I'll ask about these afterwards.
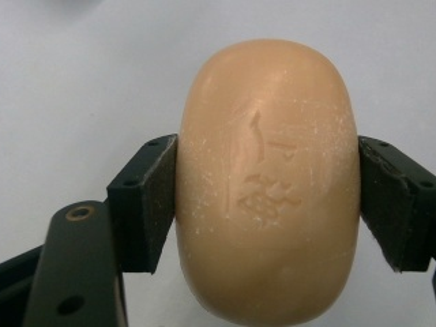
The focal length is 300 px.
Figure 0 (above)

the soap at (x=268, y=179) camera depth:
8.0 cm
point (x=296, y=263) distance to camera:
7.9 cm
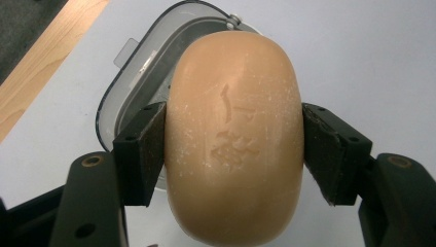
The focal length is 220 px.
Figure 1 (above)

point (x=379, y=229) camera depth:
6.5 cm
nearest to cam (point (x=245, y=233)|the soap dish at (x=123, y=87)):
point (x=245, y=233)
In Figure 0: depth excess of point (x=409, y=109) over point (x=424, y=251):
9.8 cm
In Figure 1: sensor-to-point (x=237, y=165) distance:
8.0 cm
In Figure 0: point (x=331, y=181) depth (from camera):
8.2 cm
